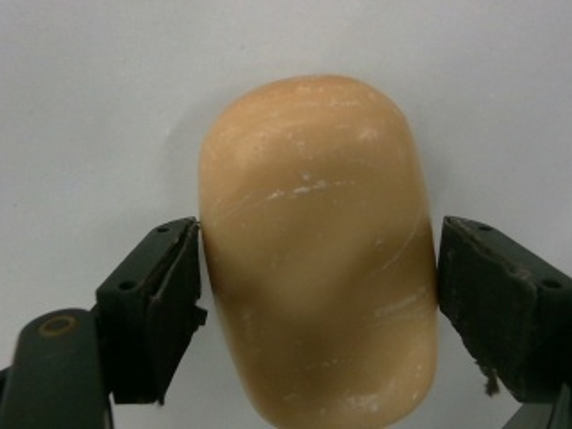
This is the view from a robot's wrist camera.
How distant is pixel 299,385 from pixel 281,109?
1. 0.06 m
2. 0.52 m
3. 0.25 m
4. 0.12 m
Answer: 1
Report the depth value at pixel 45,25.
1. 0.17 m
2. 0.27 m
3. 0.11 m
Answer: 3
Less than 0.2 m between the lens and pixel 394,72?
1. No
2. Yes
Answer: 2
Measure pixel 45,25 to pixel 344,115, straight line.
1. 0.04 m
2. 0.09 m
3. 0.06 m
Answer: 2
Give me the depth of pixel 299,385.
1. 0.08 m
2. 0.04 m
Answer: 1
